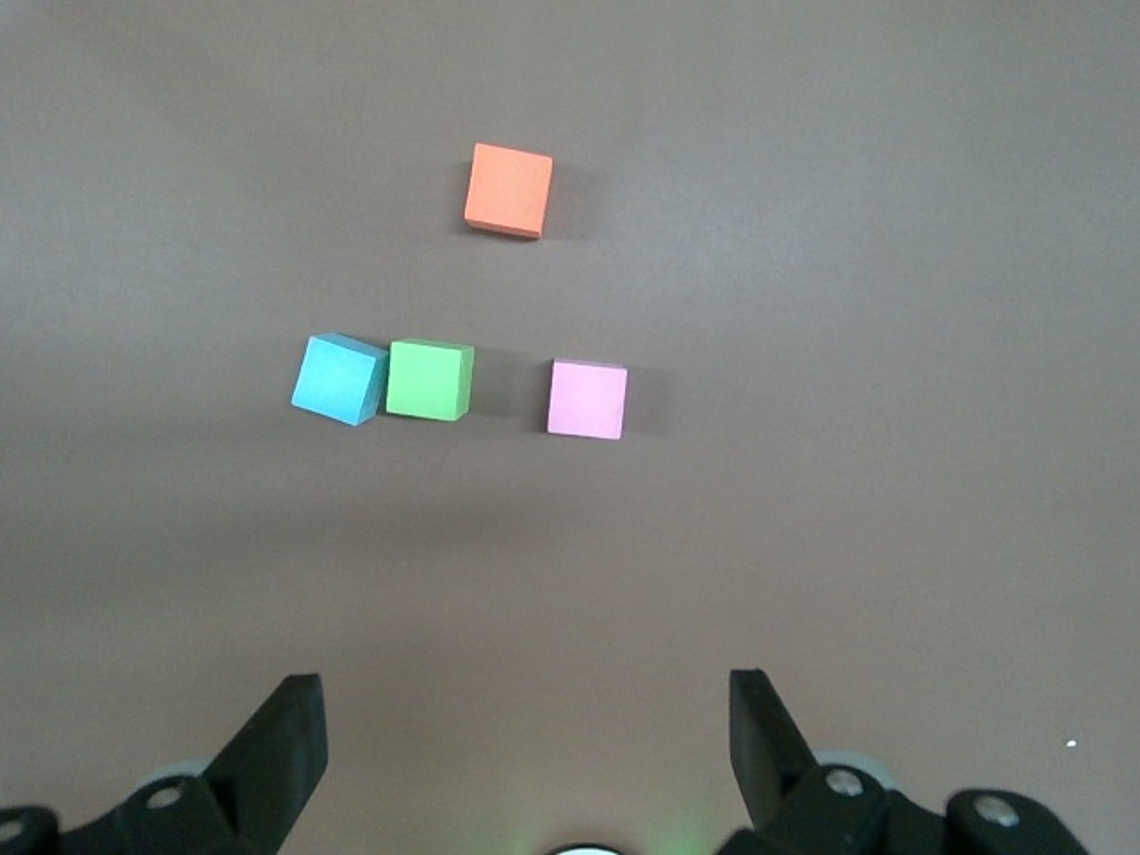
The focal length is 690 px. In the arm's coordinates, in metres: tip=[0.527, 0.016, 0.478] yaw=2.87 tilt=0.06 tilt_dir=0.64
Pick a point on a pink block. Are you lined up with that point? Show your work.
Pink block: at (588, 390)
Spot straight below the gripper: (573, 420)
Gap right in the image ≈ 0.013 m
Gap up in the image ≈ 0.025 m
Image right, in the arm's axes = (cos(yaw), sin(yaw)) = (cos(2.87), sin(2.87)) = (-0.963, 0.268)
Image up, in the arm's axes = (-sin(yaw), cos(yaw)) = (-0.268, -0.963)
Move = gap right × image right + gap up × image up = 0.013 × (-0.963, 0.268) + 0.025 × (-0.268, -0.963) = (-0.019, -0.021) m
New position = tip + move = (0.527, 0.016) + (-0.019, -0.021) = (0.508, -0.005) m
Distance to move = √((-0.019)² + (-0.021)²) = 0.028 m
Lined up (within 0.02 m)? 0.028 ≥ 0.02, so no
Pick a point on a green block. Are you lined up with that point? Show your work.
Green block: at (430, 373)
Spot straight below the gripper: (573, 420)
Gap right in the image ≈ -0.119 m
Gap up in the image ≈ 0.042 m
Image right, in the arm's axes = (cos(yaw), sin(yaw)) = (cos(2.87), sin(2.87)) = (-0.963, 0.268)
Image up, in the arm's axes = (-sin(yaw), cos(yaw)) = (-0.268, -0.963)
Move = gap right × image right + gap up × image up = -0.119 × (-0.963, 0.268) + 0.042 × (-0.268, -0.963) = (0.103, -0.072) m
New position = tip + move = (0.527, 0.016) + (0.103, -0.072) = (0.630, -0.056) m
Distance to move = √(0.103² + (-0.072)²) = 0.126 m
Lined up (within 0.02 m)? 0.126 ≥ 0.02, so no
